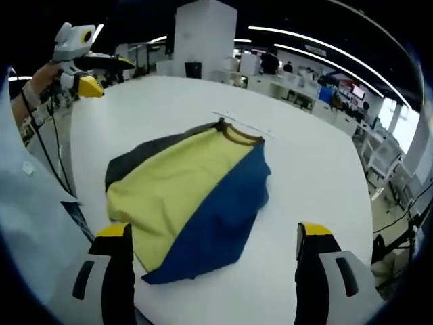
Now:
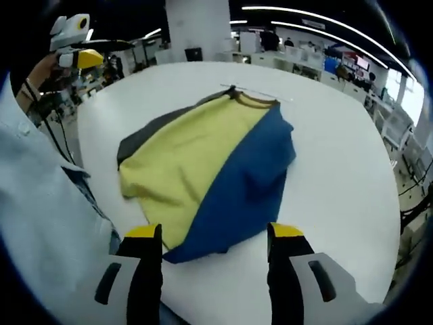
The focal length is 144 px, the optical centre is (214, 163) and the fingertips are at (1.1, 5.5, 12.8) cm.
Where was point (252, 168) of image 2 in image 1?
[225, 210]
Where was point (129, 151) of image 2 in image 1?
[117, 175]
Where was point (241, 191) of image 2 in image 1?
[212, 232]
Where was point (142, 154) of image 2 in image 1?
[129, 182]
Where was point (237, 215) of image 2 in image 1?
[205, 252]
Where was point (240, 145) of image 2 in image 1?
[218, 185]
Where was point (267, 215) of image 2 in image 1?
[232, 253]
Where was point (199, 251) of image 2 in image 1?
[172, 276]
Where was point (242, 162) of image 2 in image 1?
[217, 202]
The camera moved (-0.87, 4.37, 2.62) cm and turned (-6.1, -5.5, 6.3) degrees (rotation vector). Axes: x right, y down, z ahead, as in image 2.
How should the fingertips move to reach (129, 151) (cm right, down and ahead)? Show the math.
Match in image 1: (117, 175)
Lens distortion: too large to triangulate
Depth by eye ≈ 25.9 cm
Right of the camera ≈ -17.4 cm
Down from the camera ≈ -2.5 cm
From the fingertips = (right, down, depth) - fingertips = (-17.4, -2.5, 25.9) - (1.1, 5.5, 12.8) = (-18.5, -8.0, 13.1) cm
Between the fingers? no
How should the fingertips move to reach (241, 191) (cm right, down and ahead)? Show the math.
Match in image 1: (212, 232)
Lens distortion: too large to triangulate
Depth by eye ≈ 17.7 cm
Right of the camera ≈ 3.5 cm
Down from the camera ≈ 3.6 cm
From the fingertips = (right, down, depth) - fingertips = (3.5, 3.6, 17.7) - (1.1, 5.5, 12.8) = (2.4, -1.9, 4.9) cm
Between the fingers? no
